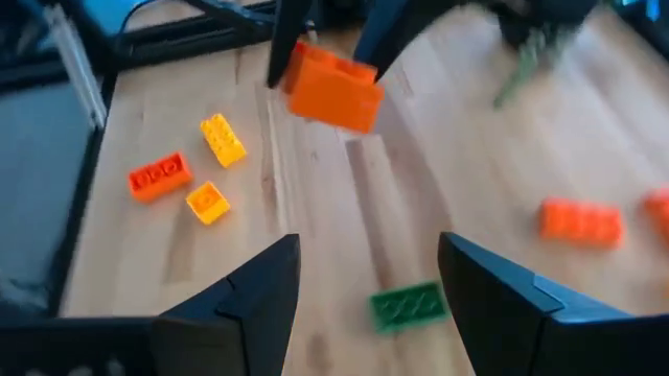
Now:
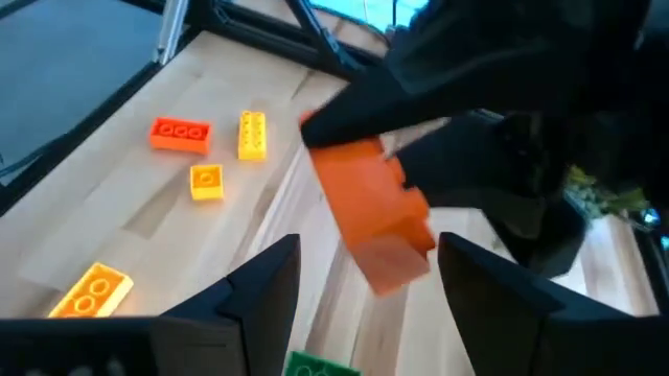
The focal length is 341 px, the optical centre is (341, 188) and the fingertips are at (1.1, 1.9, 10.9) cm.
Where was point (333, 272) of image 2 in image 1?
[366, 215]
